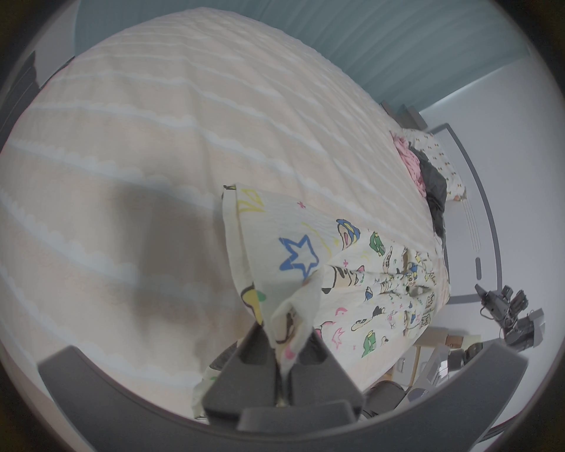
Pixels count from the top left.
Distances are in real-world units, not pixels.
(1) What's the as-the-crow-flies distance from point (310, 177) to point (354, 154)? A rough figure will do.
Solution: 18 centimeters
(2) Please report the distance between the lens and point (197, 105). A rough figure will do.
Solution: 14 centimeters
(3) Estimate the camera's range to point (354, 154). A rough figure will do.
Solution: 30 centimeters
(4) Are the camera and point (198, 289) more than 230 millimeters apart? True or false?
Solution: false
